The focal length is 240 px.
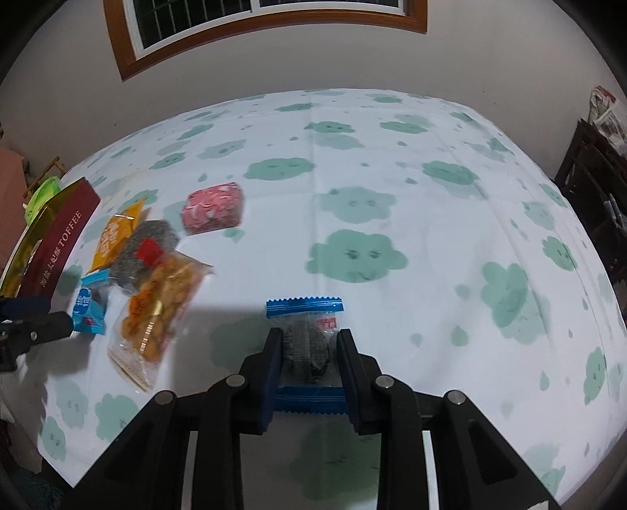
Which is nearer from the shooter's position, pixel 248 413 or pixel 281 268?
pixel 248 413

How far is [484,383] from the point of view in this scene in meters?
0.103

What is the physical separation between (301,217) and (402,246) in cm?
7.9

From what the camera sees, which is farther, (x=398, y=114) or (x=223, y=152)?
(x=398, y=114)

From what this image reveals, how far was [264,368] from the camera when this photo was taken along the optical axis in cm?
8.5

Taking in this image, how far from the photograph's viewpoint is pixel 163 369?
0.123 metres

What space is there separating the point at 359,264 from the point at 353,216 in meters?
0.046

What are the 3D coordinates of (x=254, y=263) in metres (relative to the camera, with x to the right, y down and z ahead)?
(-0.038, -0.006, 0.164)

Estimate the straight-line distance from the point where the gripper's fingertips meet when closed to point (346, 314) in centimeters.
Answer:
2.5

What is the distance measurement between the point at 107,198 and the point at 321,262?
343 mm

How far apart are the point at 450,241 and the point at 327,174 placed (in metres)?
0.126

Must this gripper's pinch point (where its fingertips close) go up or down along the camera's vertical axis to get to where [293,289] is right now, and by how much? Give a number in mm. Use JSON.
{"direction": "up", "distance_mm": 25}

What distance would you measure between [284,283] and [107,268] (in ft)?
0.537

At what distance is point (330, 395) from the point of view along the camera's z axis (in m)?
0.100

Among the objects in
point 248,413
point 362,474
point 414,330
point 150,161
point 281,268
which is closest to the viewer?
point 248,413

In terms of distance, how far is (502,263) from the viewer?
0.146 m

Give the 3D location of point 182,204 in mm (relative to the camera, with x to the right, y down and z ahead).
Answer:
(-127, -66, 211)

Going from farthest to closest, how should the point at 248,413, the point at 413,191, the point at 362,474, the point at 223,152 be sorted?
the point at 223,152 > the point at 413,191 > the point at 362,474 > the point at 248,413

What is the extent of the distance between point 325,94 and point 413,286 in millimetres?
445

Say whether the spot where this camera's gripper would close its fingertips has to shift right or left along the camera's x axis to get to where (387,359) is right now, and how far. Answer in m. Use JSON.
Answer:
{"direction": "right", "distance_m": 0.042}

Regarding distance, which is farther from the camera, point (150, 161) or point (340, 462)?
point (150, 161)

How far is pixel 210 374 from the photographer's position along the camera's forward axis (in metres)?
0.122

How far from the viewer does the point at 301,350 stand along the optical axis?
0.110 meters

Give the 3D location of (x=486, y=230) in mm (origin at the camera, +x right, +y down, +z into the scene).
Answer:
(154, -36, 166)

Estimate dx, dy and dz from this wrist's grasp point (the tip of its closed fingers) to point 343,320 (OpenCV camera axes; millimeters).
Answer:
(18, -8, 7)

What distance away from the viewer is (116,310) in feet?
0.487

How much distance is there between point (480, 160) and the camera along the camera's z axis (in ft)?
0.765
